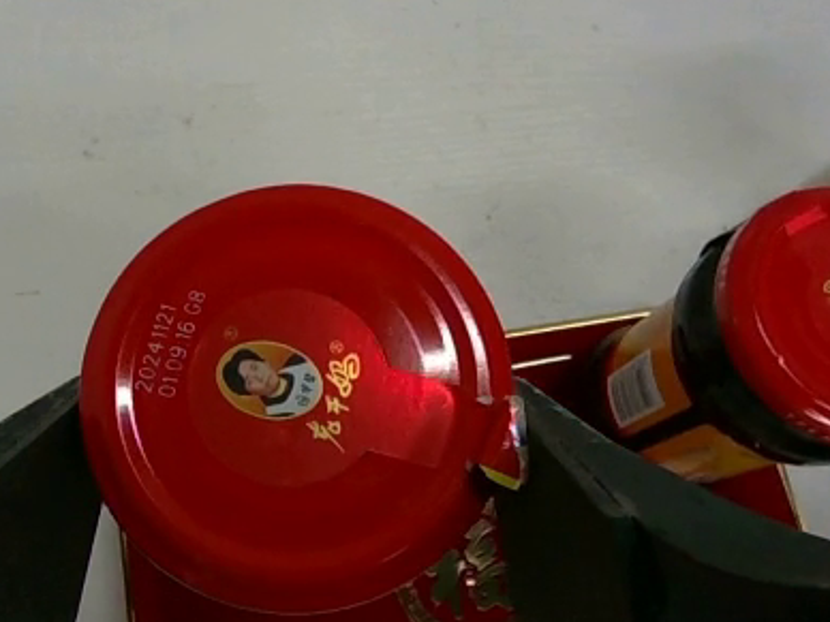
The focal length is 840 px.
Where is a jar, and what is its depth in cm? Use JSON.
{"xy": [826, 336], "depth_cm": 19.5}
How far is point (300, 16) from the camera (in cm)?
38.3
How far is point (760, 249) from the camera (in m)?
0.202
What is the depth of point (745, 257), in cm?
20.1
